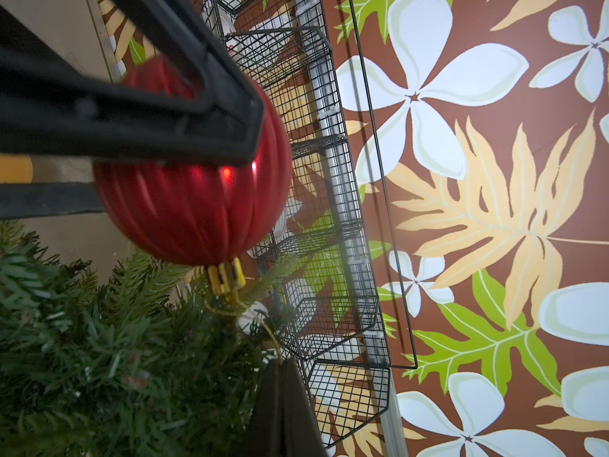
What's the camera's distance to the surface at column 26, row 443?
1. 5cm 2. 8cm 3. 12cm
2
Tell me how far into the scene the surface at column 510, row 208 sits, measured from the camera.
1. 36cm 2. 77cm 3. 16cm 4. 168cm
1
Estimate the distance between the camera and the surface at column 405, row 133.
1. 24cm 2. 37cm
2
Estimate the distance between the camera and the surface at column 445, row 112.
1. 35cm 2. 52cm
1
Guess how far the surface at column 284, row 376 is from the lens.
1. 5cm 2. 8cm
2
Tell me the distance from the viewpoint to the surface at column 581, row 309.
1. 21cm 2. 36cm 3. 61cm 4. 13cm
2
